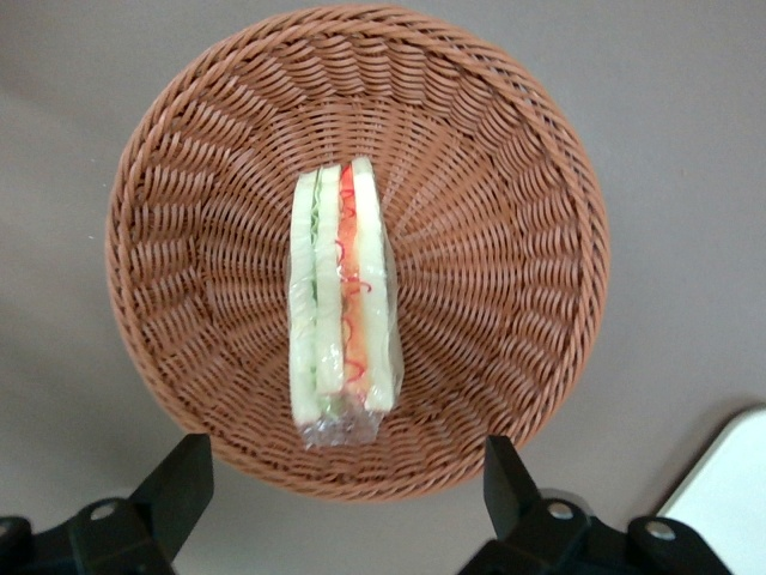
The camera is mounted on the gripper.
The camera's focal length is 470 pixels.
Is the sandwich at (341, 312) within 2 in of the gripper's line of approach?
Yes.
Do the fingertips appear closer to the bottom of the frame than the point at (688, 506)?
No.
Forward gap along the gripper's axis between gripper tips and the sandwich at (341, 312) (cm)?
The forward offset of the sandwich at (341, 312) from the gripper's fingertips along the gripper's axis is 7 cm.
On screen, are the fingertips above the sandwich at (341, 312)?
No.
